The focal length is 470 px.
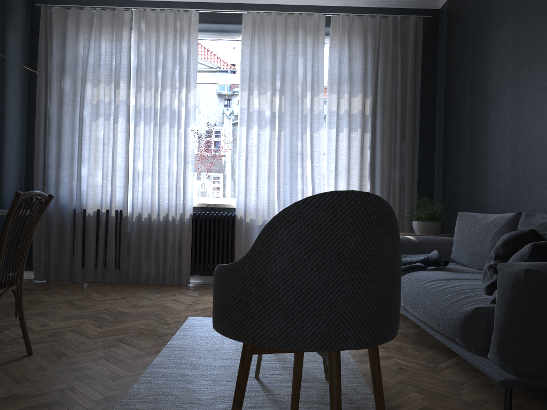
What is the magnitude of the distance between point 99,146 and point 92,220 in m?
0.76

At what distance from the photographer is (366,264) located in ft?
4.43

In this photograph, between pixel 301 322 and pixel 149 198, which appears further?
pixel 149 198

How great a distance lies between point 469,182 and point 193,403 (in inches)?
126

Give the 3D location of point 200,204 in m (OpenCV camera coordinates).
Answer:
(-0.75, -0.09, 4.90)

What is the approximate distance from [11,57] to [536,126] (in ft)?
15.3

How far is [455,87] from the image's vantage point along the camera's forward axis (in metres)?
4.47

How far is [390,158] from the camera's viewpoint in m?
4.74

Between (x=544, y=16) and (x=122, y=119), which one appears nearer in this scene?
(x=544, y=16)

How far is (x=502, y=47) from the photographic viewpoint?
357 cm

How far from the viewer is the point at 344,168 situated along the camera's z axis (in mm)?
4788

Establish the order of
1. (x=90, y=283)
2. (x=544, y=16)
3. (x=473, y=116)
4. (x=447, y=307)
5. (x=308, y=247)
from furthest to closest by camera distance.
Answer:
(x=90, y=283) → (x=473, y=116) → (x=544, y=16) → (x=447, y=307) → (x=308, y=247)

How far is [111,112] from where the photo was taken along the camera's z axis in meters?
4.83

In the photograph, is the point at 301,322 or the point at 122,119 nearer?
the point at 301,322

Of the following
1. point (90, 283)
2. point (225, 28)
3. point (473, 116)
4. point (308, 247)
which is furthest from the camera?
point (225, 28)

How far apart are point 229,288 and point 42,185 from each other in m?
4.02

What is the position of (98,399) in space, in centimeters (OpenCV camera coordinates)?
(-68, 73, 184)

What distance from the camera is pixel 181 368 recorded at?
2226 mm

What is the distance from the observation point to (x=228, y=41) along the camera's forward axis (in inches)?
204

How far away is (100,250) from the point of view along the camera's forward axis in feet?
15.6

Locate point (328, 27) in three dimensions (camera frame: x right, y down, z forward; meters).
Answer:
(0.58, -1.94, 4.97)

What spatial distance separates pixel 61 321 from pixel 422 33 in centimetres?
435

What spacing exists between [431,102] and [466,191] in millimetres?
1260
